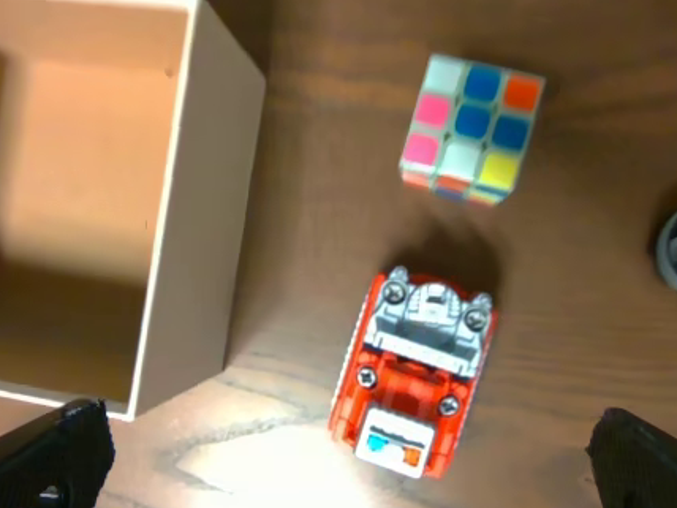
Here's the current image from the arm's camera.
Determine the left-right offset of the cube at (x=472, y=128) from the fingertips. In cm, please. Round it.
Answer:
6 centimeters right
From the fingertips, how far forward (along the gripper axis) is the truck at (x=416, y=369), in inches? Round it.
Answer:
approximately 5 inches
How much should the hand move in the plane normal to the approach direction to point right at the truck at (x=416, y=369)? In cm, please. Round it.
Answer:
3 centimeters right; 7 centimeters down
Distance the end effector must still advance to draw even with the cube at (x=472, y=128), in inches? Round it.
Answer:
approximately 7 inches
